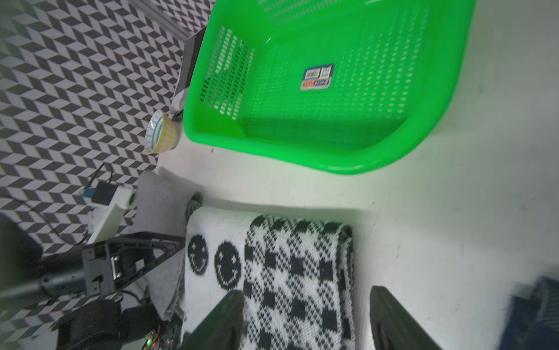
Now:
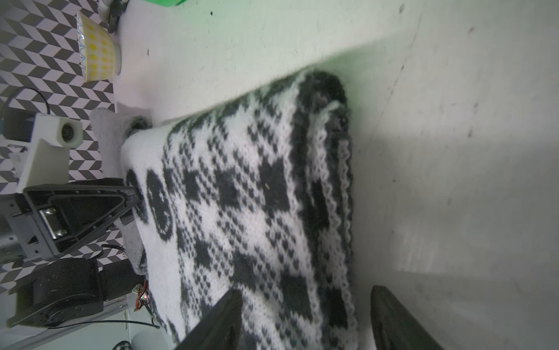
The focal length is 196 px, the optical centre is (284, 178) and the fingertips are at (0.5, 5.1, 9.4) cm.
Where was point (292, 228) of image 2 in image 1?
[332, 288]
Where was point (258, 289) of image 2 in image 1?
[306, 319]
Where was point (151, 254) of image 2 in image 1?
[197, 300]
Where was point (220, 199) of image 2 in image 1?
[291, 270]
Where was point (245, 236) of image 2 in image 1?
[303, 290]
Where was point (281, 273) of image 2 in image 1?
[323, 309]
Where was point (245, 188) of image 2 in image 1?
[309, 268]
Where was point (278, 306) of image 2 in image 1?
[318, 327]
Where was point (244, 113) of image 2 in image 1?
[310, 235]
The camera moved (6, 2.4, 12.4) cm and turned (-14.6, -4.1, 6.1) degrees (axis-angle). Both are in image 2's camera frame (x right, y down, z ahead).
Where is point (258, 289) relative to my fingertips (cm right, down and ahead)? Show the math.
In image 1: (306, 319)
Lens distortion: small
With the camera's turn undone = (306, 319) rotated by (14.6, 4.1, -6.1) degrees = (327, 252)
Shift in x = 327 - 258 = 69 px
Pixels from centre = 327 - 284 = 43 px
Depth = (focal length × move right - pixels from centre × move ahead) / shift = (196 × 6 - 43 × 12.4) / 69 = (1176 - 533.2) / 69 = 642.8 / 69 = 9.3 cm
Right of the camera ≈ -1.3 cm
Down from the camera ≈ 4.9 cm
From the fingertips = (right, down, depth) - fingertips = (-1.3, 4.9, 9.3) - (0.5, 5.1, 9.4) = (-1.8, -0.2, -0.1) cm
Between the fingers? yes
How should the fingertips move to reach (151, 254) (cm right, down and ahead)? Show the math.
In image 1: (197, 300)
Lens distortion: small
With the camera's turn undone = (197, 300) rotated by (14.6, 4.1, -6.1) degrees = (231, 243)
Shift in x = 231 - 151 = 80 px
Pixels from centre = 231 - 284 = -53 px
Depth = (focal length × move right - pixels from centre × move ahead) / shift = (196 × 6 - (-53) × 12.4) / 80 = (1176 - (-657.2)) / 80 = 1833.2 / 80 = 22.9 cm
Right of the camera ≈ -15.6 cm
Down from the camera ≈ 8.3 cm
From the fingertips = (right, down, depth) - fingertips = (-15.6, 8.3, 22.9) - (0.5, 5.1, 9.4) = (-16.1, 3.2, 13.5) cm
Between the fingers? no
